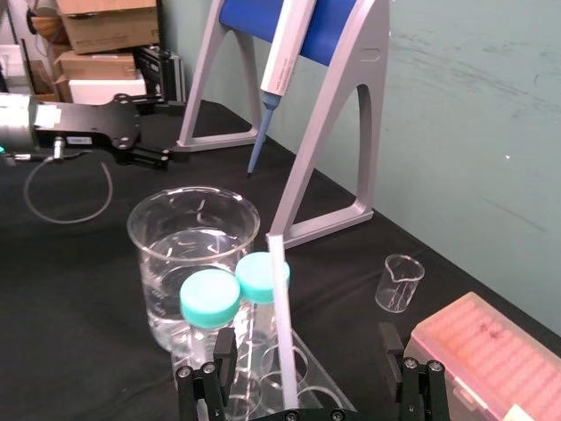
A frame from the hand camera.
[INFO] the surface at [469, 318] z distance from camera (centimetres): 29.9
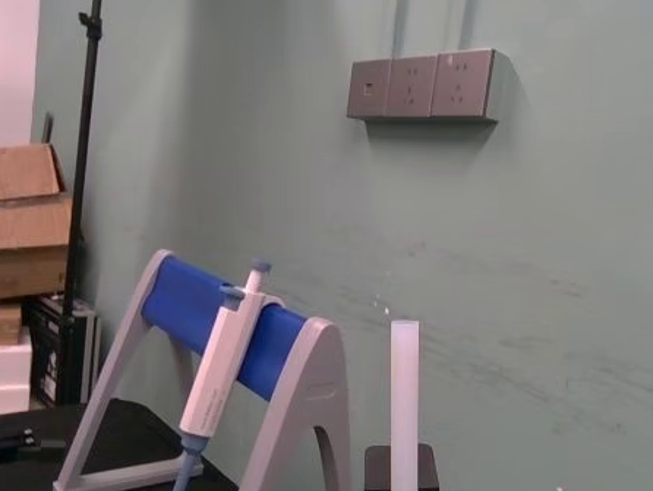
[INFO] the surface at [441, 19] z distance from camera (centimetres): 82.3
